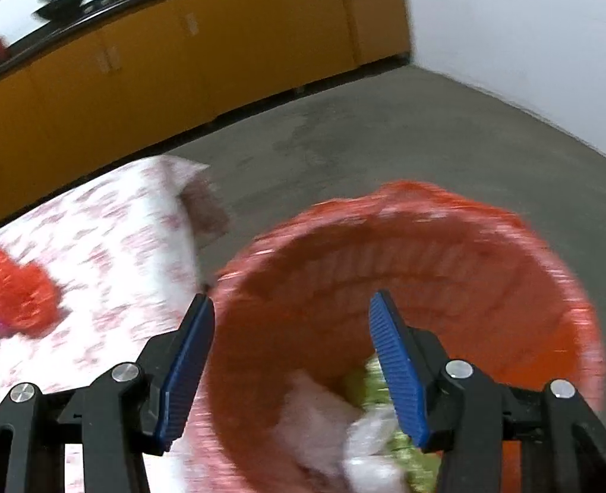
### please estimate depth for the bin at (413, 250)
approximately 32.2 centimetres

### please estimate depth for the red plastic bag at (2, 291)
approximately 25.6 centimetres

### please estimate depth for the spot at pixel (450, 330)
approximately 35.8 centimetres

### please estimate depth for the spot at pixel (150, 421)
approximately 6.7 centimetres

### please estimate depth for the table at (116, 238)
approximately 36.1 centimetres

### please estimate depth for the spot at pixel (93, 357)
approximately 25.1 centimetres

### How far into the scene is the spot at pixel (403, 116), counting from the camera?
approximately 143.4 centimetres

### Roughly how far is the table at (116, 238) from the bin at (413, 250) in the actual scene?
approximately 30.4 centimetres

